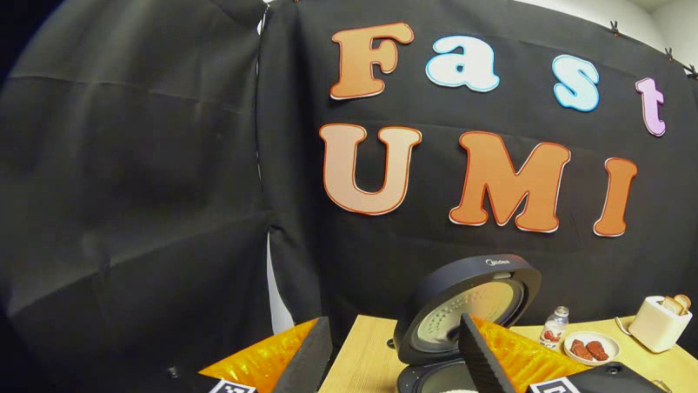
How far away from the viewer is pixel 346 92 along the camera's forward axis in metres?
0.861

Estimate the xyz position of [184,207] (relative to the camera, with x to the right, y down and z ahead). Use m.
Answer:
(-0.419, 0.029, 0.617)

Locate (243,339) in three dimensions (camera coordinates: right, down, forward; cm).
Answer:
(-37.7, 54.0, 78.2)

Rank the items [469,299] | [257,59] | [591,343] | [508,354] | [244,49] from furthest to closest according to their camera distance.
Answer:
[257,59]
[244,49]
[591,343]
[469,299]
[508,354]

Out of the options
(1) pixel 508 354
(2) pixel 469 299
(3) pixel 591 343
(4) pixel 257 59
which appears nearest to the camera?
(1) pixel 508 354

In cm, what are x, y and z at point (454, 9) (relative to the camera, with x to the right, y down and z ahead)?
(34.2, -77.1, 72.7)

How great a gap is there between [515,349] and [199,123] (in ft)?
2.693

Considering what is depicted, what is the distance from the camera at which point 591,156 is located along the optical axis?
2.085 ft

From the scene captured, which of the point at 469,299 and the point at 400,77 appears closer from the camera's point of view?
the point at 469,299

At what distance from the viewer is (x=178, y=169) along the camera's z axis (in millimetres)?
602

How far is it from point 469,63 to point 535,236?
0.668m

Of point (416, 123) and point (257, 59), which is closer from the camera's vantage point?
point (416, 123)

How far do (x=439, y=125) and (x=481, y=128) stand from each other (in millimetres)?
129

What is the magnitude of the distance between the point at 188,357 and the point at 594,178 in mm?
1347

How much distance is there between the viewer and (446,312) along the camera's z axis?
343mm

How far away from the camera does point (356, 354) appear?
2.087ft

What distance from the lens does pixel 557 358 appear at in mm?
71

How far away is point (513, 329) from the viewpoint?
70.2 cm

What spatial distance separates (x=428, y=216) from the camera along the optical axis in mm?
813

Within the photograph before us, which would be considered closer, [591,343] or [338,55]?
[591,343]

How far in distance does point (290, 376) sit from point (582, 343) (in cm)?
92.3

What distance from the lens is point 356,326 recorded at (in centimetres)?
79.4

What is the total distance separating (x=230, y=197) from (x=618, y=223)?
1.300 m
